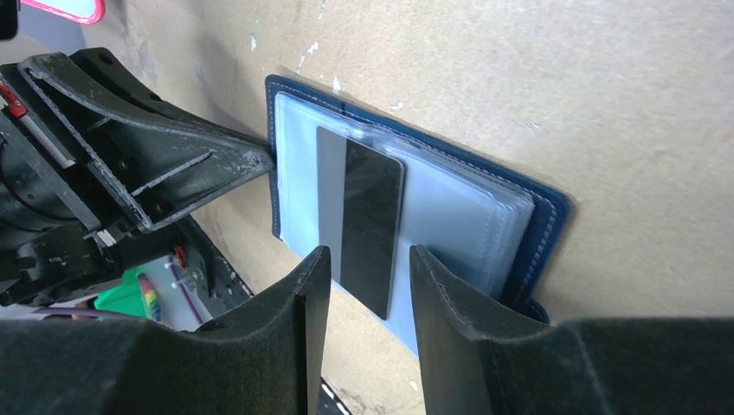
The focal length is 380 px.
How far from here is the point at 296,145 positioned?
0.190 metres

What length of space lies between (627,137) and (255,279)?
0.299 meters

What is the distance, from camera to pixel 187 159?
0.209m

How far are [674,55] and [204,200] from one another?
213mm

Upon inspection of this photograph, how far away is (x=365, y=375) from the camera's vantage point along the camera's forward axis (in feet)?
0.814

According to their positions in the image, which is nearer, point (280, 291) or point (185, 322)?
point (280, 291)

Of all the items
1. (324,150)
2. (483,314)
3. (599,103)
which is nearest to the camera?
(483,314)

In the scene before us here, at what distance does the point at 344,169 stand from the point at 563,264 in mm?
95

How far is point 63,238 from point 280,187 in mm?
277

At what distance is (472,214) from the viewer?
0.127 metres

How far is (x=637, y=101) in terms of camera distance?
94 millimetres

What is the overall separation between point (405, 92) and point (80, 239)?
37.4 cm

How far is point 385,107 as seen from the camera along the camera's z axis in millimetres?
154

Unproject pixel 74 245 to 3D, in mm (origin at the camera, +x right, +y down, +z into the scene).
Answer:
(-285, 30, 353)

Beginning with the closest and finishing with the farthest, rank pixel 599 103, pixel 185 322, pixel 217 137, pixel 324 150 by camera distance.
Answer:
pixel 599 103
pixel 324 150
pixel 217 137
pixel 185 322

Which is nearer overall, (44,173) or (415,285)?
(415,285)

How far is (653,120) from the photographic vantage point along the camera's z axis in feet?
0.304

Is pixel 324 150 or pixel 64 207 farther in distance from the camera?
pixel 64 207

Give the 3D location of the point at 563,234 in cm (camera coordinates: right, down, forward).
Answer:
(6.0, 0.7, 11.9)

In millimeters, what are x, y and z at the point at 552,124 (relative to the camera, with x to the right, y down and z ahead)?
(53, -26, 110)

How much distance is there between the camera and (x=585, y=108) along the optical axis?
0.102 m

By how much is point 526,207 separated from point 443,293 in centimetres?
4.4

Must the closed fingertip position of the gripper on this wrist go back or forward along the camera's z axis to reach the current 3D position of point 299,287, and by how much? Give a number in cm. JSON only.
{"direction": "back", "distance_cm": 5.2}

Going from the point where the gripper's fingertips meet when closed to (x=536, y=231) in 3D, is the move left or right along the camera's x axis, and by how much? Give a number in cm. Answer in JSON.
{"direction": "right", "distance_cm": 5.5}

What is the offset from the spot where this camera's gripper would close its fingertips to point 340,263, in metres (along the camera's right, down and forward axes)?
(-0.016, 0.010, 0.046)

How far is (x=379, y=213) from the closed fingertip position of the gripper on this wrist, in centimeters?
1.9

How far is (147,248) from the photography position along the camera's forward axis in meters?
0.410
